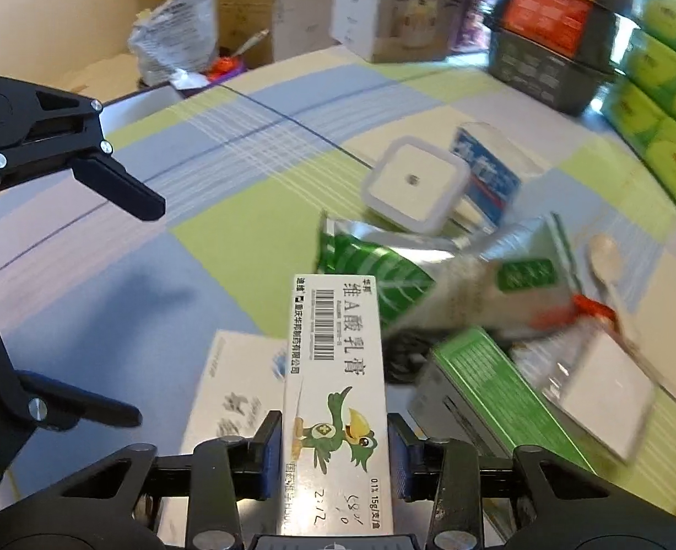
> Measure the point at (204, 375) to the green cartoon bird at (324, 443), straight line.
85 mm
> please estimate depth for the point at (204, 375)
183 mm
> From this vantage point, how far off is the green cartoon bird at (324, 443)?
121 mm
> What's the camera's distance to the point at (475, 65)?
555 mm
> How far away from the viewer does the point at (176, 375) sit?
201 mm
